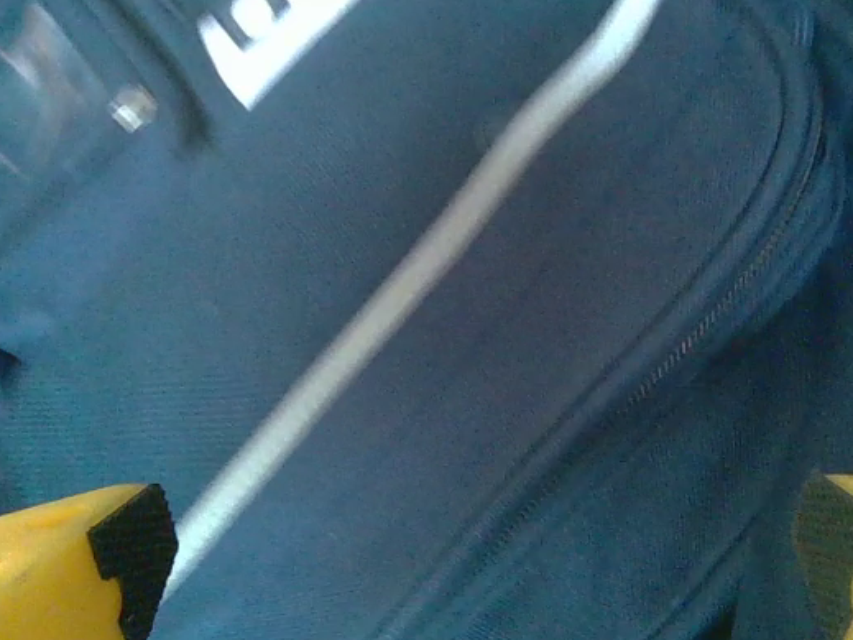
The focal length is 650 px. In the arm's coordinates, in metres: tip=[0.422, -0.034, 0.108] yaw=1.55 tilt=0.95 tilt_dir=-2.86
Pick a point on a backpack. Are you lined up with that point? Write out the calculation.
Backpack: at (477, 232)
Spot straight below the gripper: (570, 530)
Gap right in the image ≈ -0.015 m
Gap up in the image ≈ 0.068 m
Image right, in the arm's axes = (cos(yaw), sin(yaw)) = (cos(1.55), sin(1.55)) = (0.021, 1.000)
Image up, in the arm's axes = (-sin(yaw), cos(yaw)) = (-1.000, 0.021)
Move = gap right * image right + gap up * image up = -0.015 * (0.021, 1.000) + 0.068 * (-1.000, 0.021) = (-0.068, -0.014) m
New position = tip + move = (0.422, -0.034) + (-0.068, -0.014) = (0.354, -0.048) m
Length of the move = sqrt((-0.068)^2 + (-0.014)^2) = 0.069 m
Lined up (within 0.02 m)? 0.069 >= 0.02, so no
